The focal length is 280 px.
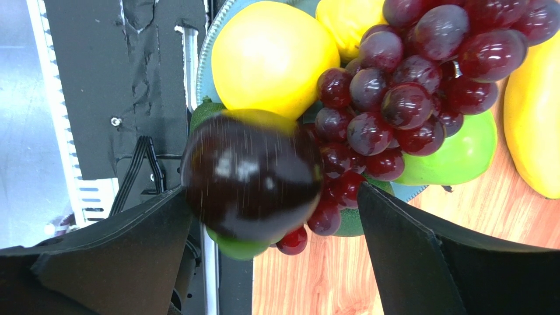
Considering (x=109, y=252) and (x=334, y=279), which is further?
(x=334, y=279)

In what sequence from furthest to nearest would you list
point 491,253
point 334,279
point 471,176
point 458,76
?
point 334,279 > point 471,176 > point 458,76 > point 491,253

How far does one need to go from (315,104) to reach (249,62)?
4.5 centimetres

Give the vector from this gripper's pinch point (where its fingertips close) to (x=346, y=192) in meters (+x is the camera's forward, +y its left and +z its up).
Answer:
(0.001, -0.038, -0.002)

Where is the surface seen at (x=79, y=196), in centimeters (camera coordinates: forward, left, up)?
(25.4, 17.9, -3.6)

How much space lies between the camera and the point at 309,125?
0.553 ft

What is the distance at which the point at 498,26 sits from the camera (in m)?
0.108

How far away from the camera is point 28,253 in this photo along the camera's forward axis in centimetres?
5.3

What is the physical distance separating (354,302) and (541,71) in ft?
0.908

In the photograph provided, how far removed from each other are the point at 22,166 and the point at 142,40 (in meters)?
0.156

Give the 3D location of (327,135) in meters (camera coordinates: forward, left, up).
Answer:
(0.149, -0.027, 0.011)

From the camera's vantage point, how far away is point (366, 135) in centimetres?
12.4

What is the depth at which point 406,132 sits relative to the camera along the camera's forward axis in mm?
123

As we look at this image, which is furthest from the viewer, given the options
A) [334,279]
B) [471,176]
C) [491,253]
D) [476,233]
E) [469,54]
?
[334,279]

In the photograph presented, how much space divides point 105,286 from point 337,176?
11.2 cm

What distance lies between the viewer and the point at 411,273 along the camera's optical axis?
0.090 metres

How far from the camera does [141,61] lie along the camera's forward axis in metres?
0.218

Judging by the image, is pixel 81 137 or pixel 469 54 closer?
pixel 469 54

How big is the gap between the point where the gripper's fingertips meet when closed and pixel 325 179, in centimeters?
2.8

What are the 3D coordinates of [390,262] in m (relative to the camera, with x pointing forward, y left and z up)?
(0.106, -0.043, -0.040)

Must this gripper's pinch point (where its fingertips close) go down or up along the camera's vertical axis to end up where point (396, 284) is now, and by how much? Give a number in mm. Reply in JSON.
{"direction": "down", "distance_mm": 29}

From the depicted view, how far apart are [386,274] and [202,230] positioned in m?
0.203

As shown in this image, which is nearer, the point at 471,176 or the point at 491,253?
the point at 491,253

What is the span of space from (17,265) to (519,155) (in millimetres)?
318

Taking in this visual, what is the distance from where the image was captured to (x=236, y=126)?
118mm

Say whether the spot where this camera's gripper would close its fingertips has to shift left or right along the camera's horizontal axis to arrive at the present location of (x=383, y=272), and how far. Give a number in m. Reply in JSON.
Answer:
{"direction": "right", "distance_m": 0.044}

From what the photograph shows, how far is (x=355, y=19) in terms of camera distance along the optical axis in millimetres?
159
